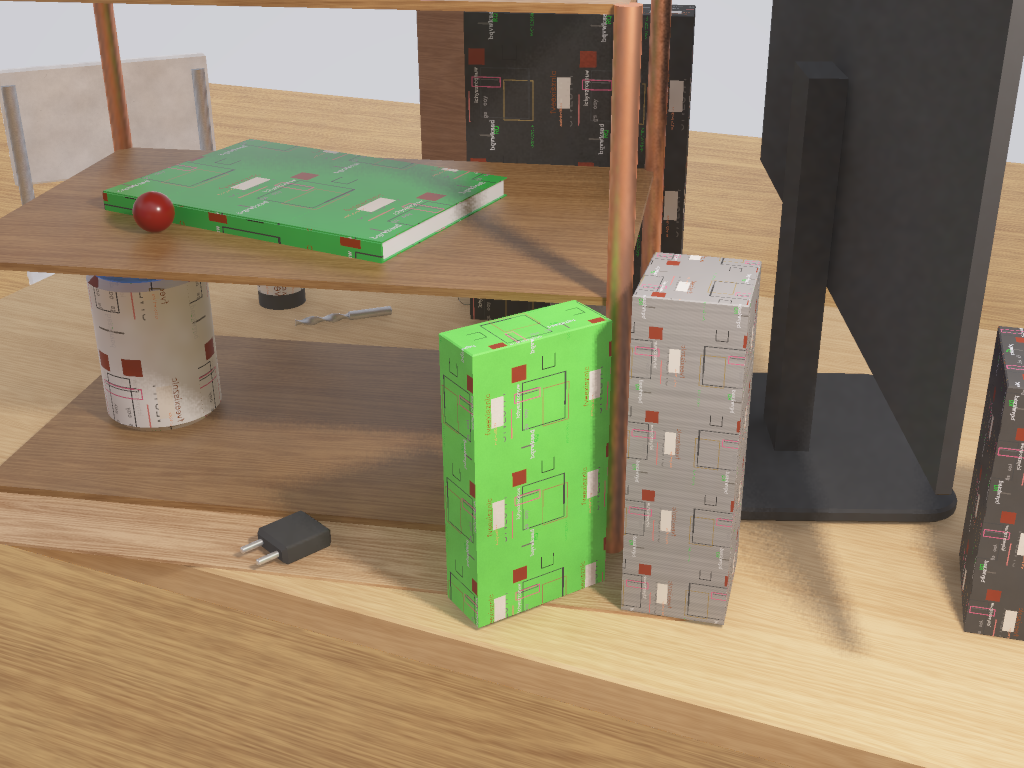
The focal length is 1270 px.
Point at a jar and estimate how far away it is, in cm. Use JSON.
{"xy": [155, 350], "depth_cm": 93.5}
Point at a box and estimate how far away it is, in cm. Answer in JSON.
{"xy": [687, 433], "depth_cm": 70.3}
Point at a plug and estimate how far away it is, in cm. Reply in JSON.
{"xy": [290, 538], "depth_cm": 81.5}
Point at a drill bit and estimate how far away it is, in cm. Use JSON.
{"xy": [349, 315], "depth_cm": 118.1}
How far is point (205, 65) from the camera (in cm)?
268.9
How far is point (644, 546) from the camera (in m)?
0.742
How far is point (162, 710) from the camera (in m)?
2.069
